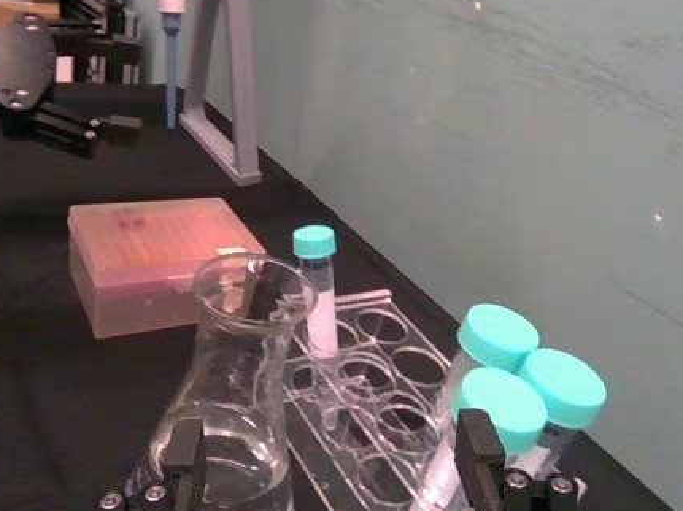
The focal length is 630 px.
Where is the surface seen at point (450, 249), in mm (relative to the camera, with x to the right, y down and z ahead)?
(151, -9, 885)

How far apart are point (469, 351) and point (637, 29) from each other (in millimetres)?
499

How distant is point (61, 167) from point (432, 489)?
0.46 meters

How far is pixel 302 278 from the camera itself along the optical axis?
235mm

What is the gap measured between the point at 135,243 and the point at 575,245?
51.5 cm

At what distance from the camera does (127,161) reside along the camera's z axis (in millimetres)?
618

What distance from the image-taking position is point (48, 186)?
0.54m

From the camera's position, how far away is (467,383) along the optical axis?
250 mm

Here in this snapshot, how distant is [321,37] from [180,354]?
774mm

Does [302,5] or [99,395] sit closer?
[99,395]

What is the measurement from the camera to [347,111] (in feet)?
3.35

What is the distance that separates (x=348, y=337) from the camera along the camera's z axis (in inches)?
15.13

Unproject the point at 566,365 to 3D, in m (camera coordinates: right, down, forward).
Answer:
(0.095, 0.047, 0.274)

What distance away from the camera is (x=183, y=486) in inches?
5.39

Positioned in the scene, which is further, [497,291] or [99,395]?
[497,291]

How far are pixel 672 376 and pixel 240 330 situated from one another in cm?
59.9

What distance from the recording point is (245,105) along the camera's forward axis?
60.4 centimetres

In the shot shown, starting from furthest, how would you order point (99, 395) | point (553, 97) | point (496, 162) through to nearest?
point (496, 162)
point (553, 97)
point (99, 395)

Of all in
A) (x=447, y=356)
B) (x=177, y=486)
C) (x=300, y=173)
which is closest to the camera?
(x=177, y=486)

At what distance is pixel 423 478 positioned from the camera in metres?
0.28

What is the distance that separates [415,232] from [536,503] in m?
0.81

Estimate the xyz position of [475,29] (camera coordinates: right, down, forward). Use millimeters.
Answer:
(170, -288, 789)

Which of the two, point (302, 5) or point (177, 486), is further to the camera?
point (302, 5)
